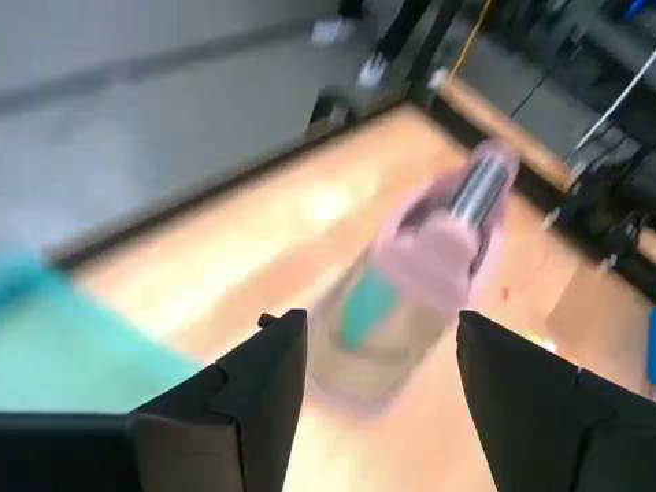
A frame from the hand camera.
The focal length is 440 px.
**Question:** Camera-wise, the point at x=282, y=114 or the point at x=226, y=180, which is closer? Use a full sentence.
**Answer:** Of the point at x=226, y=180 and the point at x=282, y=114, the one nearer the lens is the point at x=226, y=180.

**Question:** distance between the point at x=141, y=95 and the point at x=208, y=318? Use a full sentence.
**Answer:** The point at x=141, y=95 and the point at x=208, y=318 sit about 69.4 in from each other.

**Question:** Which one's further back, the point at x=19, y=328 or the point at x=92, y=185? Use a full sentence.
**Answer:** Of the point at x=19, y=328 and the point at x=92, y=185, the one with the larger depth is the point at x=92, y=185.

